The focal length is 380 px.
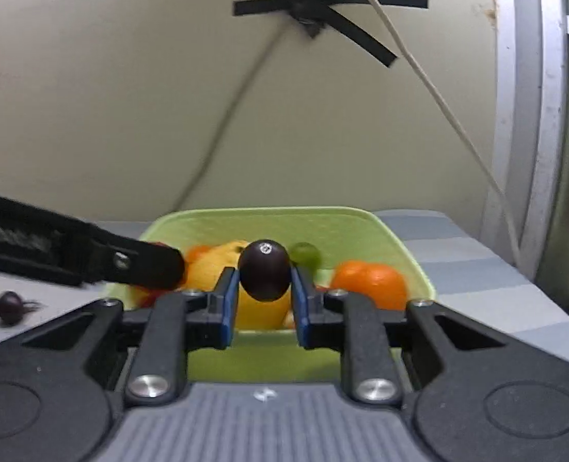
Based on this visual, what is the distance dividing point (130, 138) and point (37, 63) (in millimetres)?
174

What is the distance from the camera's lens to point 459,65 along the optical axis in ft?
1.374

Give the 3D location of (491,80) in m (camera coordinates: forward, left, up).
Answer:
(0.426, -0.276, 0.188)

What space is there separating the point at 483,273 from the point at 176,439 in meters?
0.327

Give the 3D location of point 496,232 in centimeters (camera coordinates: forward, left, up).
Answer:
(47.1, -29.0, -0.9)

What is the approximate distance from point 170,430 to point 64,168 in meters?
0.503

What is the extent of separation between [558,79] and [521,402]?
45.9cm

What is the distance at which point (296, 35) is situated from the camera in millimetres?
403

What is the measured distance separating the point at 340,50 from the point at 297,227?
0.229 metres

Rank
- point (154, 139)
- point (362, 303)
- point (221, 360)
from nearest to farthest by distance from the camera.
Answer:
point (362, 303), point (221, 360), point (154, 139)

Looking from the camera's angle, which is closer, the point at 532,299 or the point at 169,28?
the point at 532,299

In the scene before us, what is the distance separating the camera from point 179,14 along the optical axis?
387 millimetres

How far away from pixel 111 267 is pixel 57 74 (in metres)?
0.439

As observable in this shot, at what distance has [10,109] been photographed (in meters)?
0.417

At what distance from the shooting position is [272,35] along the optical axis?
0.402 m

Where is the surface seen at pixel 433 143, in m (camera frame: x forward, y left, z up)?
(0.457, -0.191, 0.107)

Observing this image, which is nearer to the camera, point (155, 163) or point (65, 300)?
point (65, 300)

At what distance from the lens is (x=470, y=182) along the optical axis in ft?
1.570

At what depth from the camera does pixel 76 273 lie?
0.302 ft

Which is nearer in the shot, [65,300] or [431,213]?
[65,300]

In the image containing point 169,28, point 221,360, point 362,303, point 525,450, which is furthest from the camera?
point 169,28

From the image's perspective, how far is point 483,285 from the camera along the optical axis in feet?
0.955

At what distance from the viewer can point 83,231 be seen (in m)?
0.092
